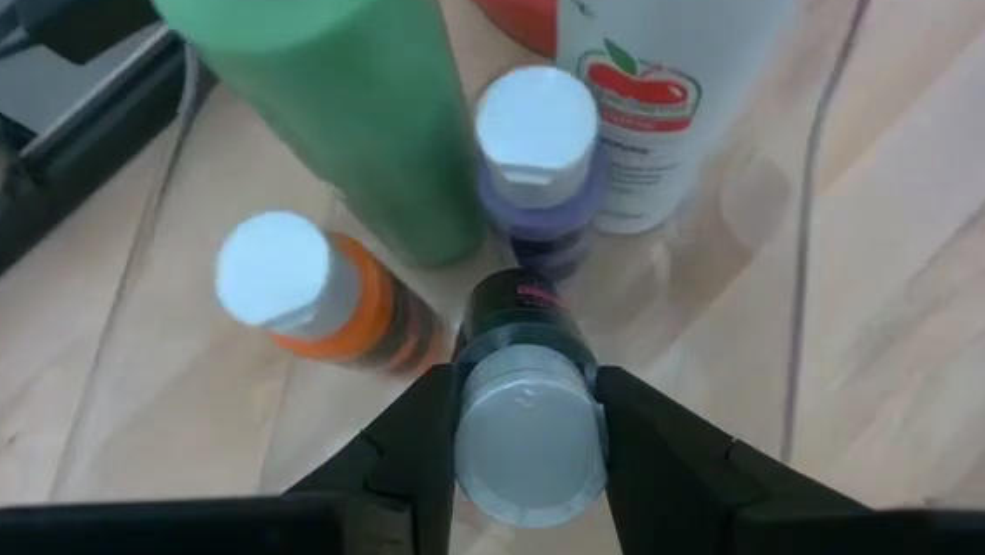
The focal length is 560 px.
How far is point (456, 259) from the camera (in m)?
0.221
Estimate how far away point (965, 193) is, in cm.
20.9
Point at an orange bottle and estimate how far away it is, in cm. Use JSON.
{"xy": [307, 287], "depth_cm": 12.2}
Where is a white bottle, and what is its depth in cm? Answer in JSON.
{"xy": [670, 35], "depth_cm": 10.4}
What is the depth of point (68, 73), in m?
0.248
